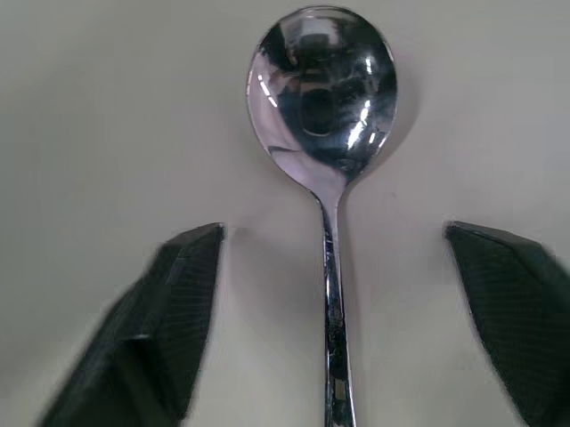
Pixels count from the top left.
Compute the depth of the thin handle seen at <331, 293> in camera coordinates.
It's 0.095 metres away.
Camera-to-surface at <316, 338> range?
Estimated at 0.093 metres.
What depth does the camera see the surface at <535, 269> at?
The depth is 0.066 metres.
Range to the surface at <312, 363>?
It's roughly 0.091 metres from the lens.
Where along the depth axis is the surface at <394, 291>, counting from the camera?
0.094 metres, roughly.
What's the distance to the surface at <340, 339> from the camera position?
That's 0.092 metres.
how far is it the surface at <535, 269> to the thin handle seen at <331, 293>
0.047 metres or so.
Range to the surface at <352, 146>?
It's 0.100 metres away.
